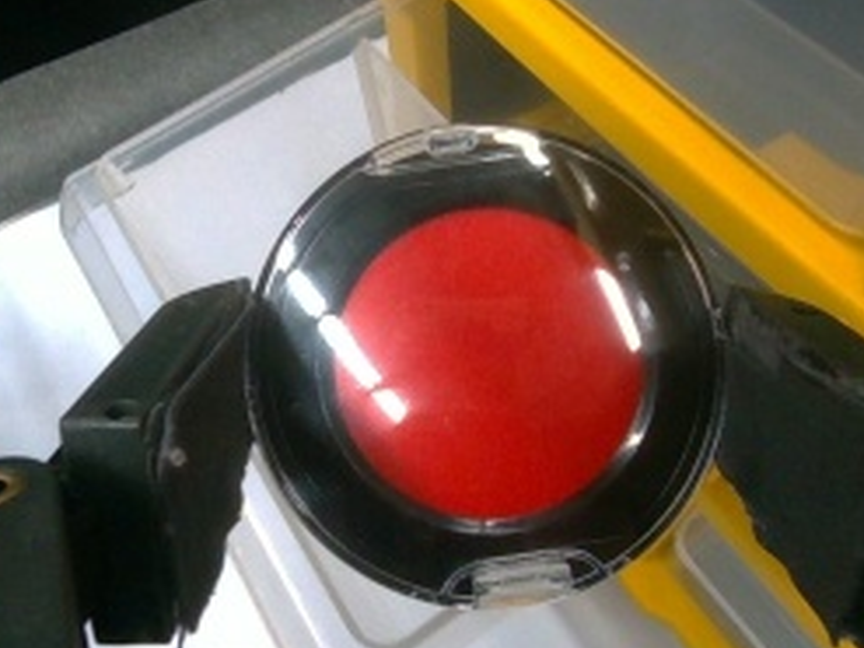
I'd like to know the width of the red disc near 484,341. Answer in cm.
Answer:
3.4 centimetres
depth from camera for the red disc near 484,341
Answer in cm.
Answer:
8.4 centimetres
